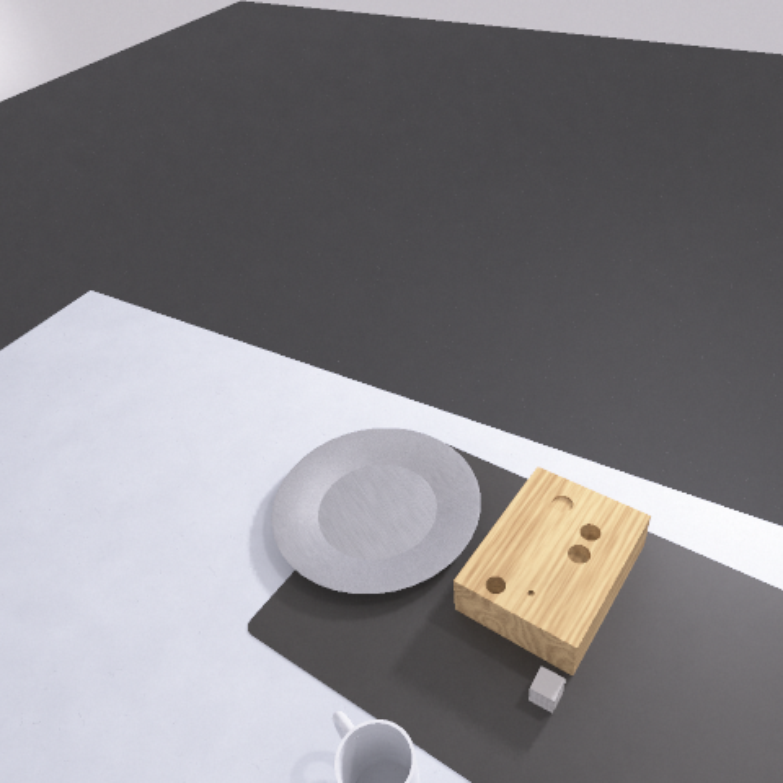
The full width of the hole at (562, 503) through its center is 1.0 inches.
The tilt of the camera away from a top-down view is 48°.
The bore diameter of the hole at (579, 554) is 1.0 inches.
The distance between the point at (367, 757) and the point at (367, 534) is 10.6 inches.
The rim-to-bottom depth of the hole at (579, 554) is 0.6 inches.
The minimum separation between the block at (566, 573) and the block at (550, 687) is 0.7 inches.
